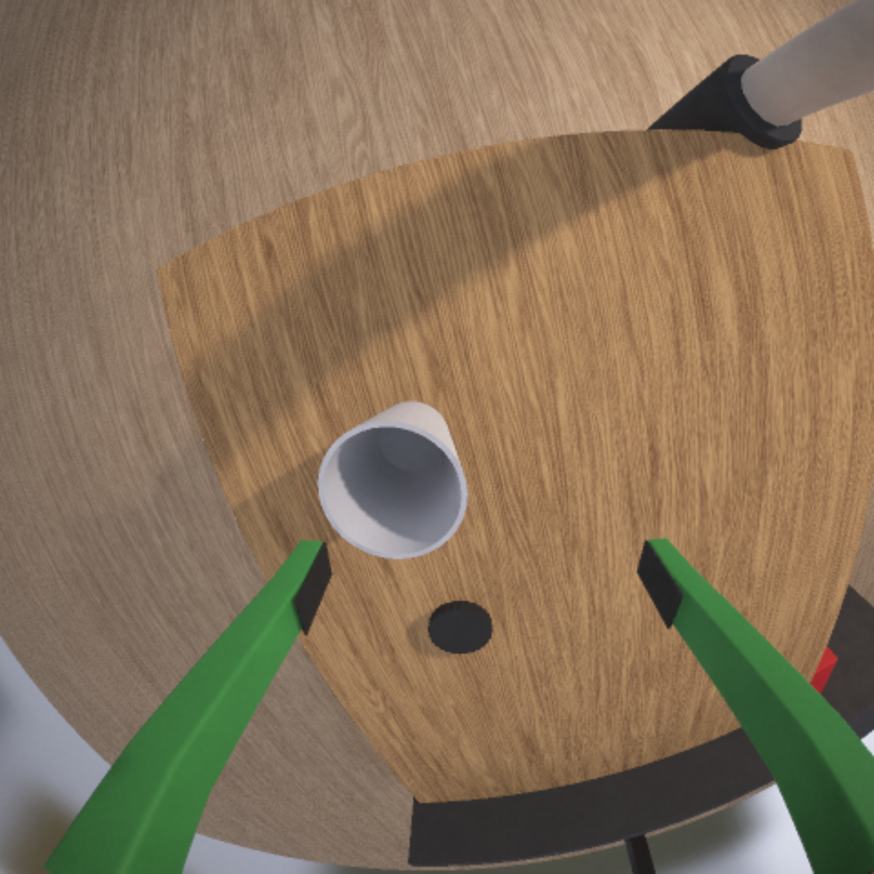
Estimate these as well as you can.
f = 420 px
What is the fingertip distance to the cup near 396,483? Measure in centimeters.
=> ~17.5 cm
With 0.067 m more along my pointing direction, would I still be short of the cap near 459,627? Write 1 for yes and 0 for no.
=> 1
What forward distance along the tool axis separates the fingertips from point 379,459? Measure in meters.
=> ~0.171 m
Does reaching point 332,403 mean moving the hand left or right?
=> Left
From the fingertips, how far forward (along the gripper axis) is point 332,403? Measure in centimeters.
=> ~18.6 cm
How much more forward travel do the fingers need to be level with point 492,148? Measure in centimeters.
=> ~19.3 cm
